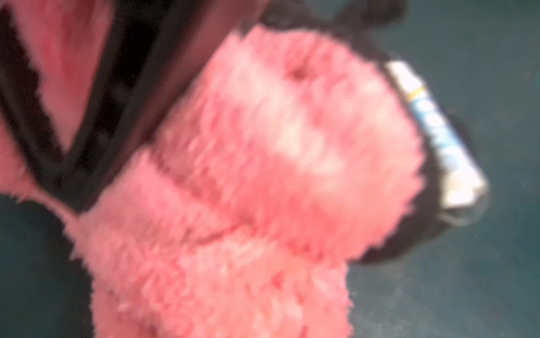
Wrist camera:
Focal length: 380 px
1. the camera and the point at 505,51 more than 11 cm apart?
Yep.
2. How far do you reckon the point at 53,112 is from the point at 325,160?
About 4.4 cm.
3. what's the real distance the point at 358,246 to the point at 535,311
About 9.6 cm.
4. How far is the point at 53,112 from me, looking through this camera?
About 5.7 cm.
5. Camera distance of the point at 492,225?
About 13.8 cm.
6. Is the point at 456,7 in excess of 9.4 cm from the lens?
Yep.
7. What is the distance between the camera and the point at 358,246?
About 6.0 cm.
8. Which is the closer of the two, the point at 325,160 or the point at 535,311?
The point at 325,160.
